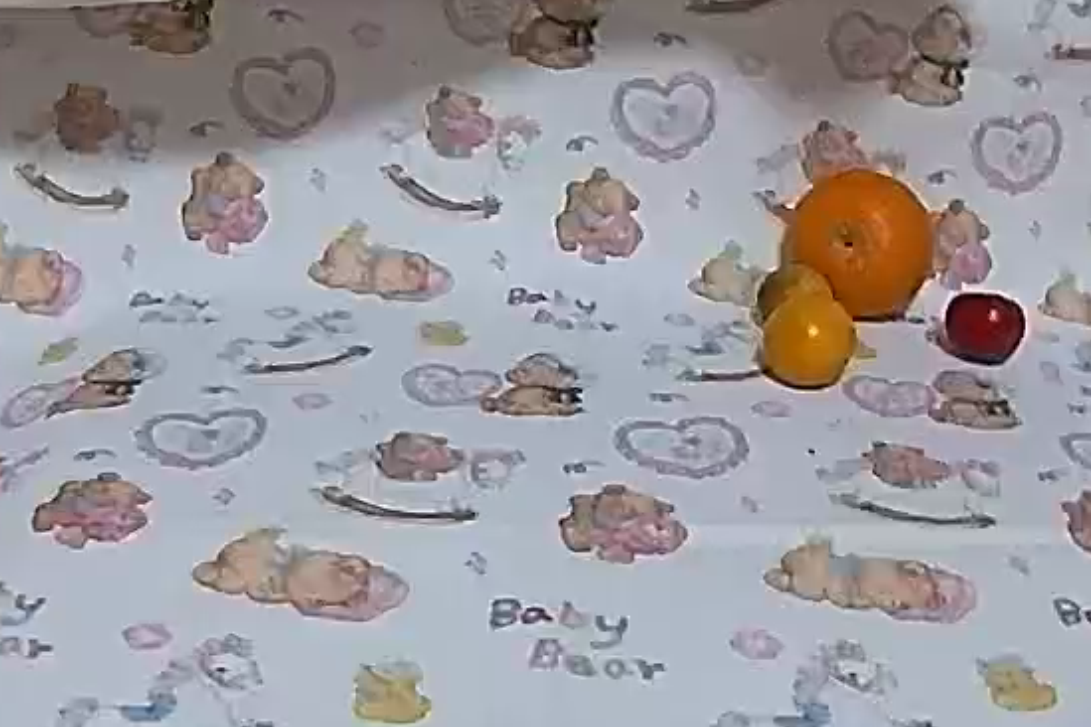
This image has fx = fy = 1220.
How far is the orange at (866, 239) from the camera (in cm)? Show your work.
True size: about 4.9 cm
Endpoints: (809, 191), (922, 286)
Size in the image = sqrt((922 - 809)^2 + (286 - 191)^2) = 148 px
Depth = focal length * true size / size in the image = 1220 * 4.9 / 148 = 40.4 cm
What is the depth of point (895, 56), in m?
0.406
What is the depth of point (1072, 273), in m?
0.450
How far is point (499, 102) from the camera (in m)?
0.403
